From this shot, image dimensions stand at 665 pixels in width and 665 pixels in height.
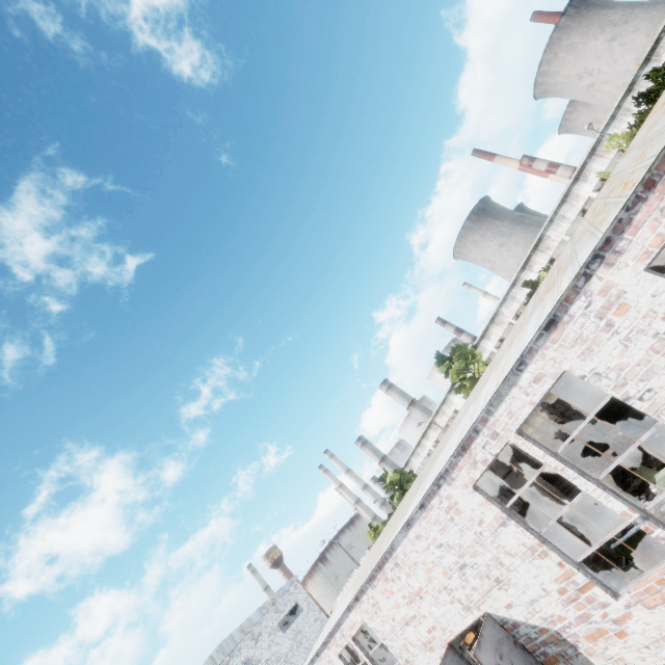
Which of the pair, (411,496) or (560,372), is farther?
(411,496)

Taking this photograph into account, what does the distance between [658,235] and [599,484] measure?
462 centimetres

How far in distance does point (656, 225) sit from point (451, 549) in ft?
27.9

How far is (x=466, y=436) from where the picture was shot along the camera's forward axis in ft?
25.6

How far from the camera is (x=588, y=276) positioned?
5.64 m

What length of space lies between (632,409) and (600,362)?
989cm

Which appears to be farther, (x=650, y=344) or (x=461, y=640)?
(x=461, y=640)

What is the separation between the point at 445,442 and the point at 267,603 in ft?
119

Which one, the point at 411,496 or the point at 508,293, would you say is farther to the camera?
the point at 508,293

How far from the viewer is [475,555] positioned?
8.46m

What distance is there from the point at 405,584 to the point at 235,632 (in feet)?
110

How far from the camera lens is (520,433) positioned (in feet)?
23.2

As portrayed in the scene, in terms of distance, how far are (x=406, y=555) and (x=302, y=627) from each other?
115ft

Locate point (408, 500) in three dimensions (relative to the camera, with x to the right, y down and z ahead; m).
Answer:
(2.95, 6.48, 12.84)

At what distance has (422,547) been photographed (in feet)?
31.2

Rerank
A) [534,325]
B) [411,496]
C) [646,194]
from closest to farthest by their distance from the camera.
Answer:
[646,194] < [534,325] < [411,496]

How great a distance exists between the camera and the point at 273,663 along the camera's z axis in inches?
1261

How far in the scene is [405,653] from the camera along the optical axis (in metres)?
11.2

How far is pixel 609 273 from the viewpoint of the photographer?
17.9ft

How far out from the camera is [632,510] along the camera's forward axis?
19.9 ft

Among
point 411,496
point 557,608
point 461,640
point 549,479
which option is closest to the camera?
point 557,608

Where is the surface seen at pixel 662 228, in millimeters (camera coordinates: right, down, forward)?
(4911, -1554, 4949)

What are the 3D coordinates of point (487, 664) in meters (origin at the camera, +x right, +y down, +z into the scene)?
(3.62, 7.73, 7.74)
